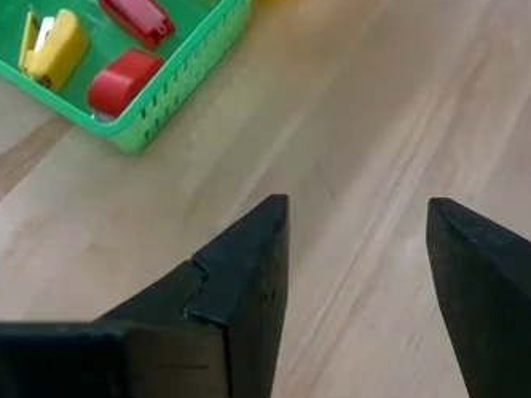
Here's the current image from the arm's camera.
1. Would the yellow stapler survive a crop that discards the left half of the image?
no
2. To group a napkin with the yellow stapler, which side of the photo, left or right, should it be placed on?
left
